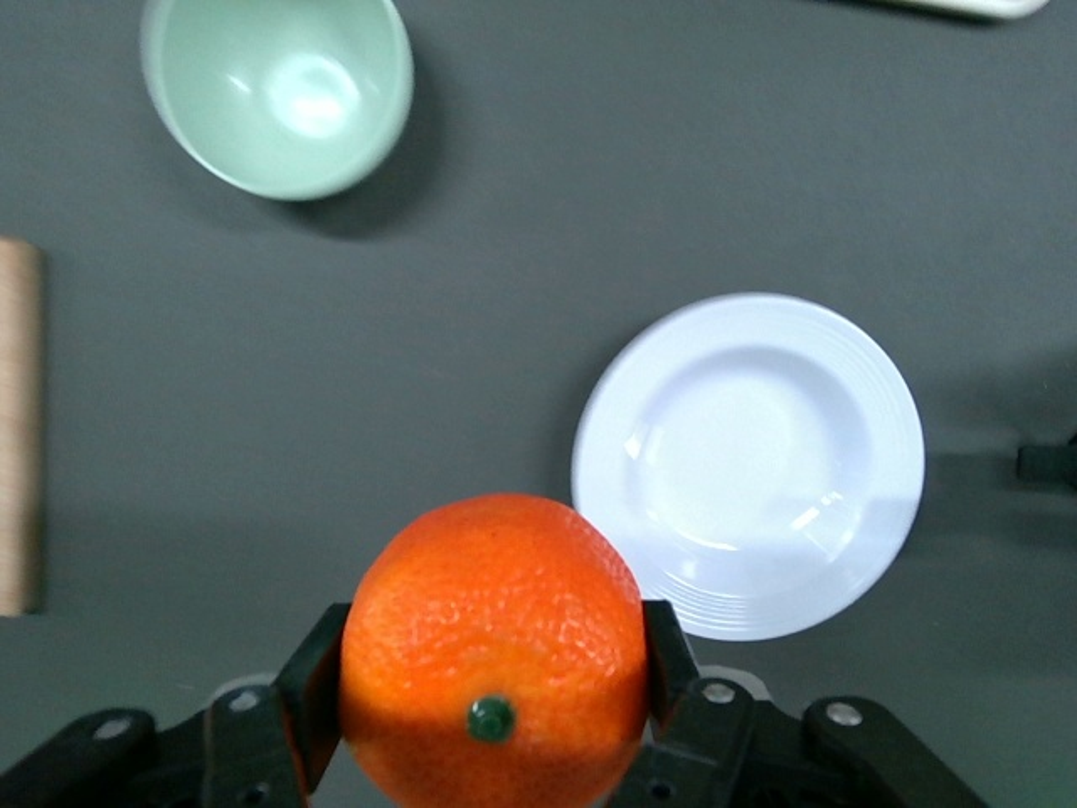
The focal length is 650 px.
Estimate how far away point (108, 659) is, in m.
0.437
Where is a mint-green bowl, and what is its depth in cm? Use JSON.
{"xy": [286, 93], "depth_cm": 38.4}
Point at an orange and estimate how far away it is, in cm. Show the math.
Pixel: (495, 652)
Edge pixels: (342, 650), (645, 650)
Size in the image = 645 - 342 = 303 px
Real size: about 6.2 cm
Distance from the camera = focal length * real size / size in the image = 650 * 6.2 / 303 = 13.3 cm
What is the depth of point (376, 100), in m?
0.375
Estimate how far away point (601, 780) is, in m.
0.127
